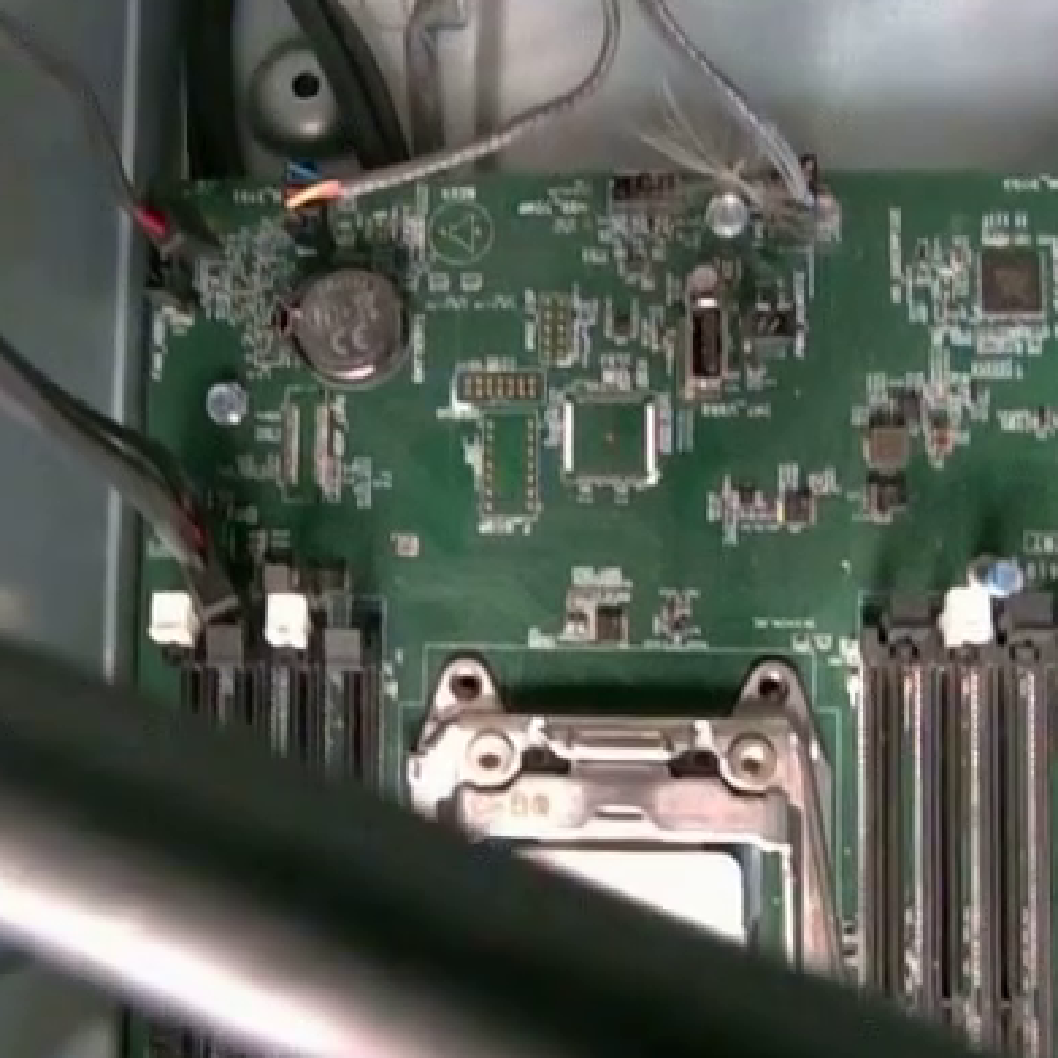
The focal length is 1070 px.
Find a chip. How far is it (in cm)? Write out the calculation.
Location: (1007, 266)
Endpoints: (1012, 247), (1012, 315)
Size in the image = 315 - 247 = 68 px
Physical size: about 1.2 cm
Distance from the camera = focal length * physical size / size in the image = 1070 * 1.2 / 68 = 18.9 cm
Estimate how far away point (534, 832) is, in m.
0.183
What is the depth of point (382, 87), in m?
0.216
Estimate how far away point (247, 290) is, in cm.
20.4
